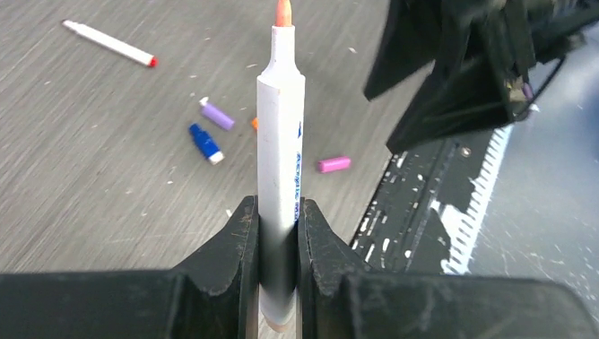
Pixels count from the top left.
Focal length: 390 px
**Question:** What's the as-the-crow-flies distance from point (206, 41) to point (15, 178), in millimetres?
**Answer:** 204 mm

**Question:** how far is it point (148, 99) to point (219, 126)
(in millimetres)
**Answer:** 67 mm

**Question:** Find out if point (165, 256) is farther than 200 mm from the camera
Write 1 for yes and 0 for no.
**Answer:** 1

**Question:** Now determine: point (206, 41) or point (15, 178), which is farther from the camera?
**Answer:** point (206, 41)

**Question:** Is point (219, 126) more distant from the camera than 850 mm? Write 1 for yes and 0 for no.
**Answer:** 0

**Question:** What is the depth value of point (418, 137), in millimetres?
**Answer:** 269 mm

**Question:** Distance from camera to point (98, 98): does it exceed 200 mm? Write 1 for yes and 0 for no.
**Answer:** 1

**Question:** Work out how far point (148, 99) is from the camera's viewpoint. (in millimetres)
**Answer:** 339 mm

